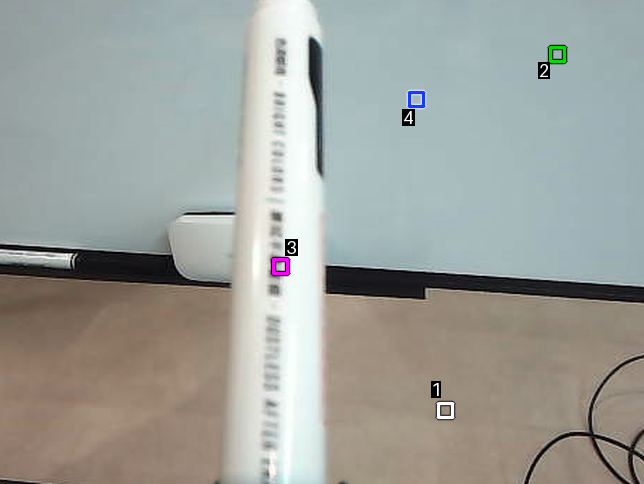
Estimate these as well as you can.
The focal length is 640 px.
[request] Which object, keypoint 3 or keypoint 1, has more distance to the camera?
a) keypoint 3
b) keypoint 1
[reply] b
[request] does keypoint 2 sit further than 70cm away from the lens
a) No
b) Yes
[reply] a
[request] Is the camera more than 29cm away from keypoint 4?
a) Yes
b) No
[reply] a
